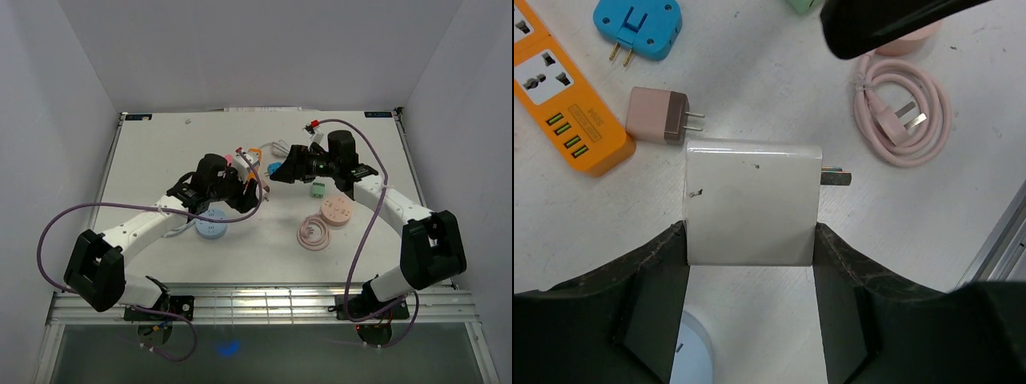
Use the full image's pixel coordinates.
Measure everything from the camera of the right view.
the white plug at (x=755, y=193) width across (cm): 5.6
camera-to-white plug at (x=755, y=193) distance (cm): 12.9
